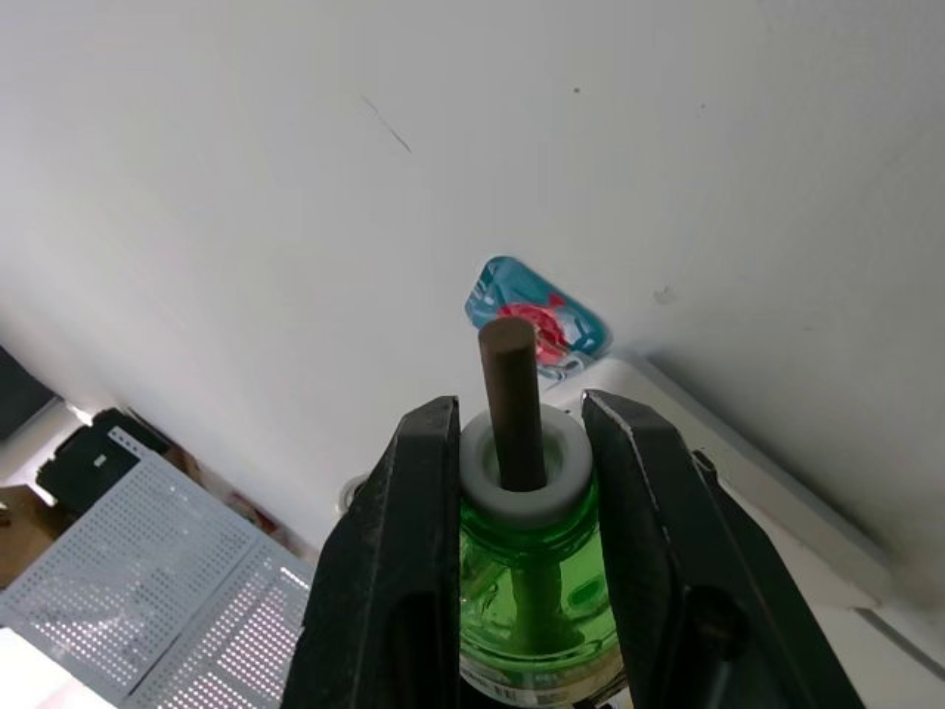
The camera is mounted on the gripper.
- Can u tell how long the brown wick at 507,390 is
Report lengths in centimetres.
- 2.6 centimetres
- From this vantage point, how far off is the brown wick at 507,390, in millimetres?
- 81 millimetres
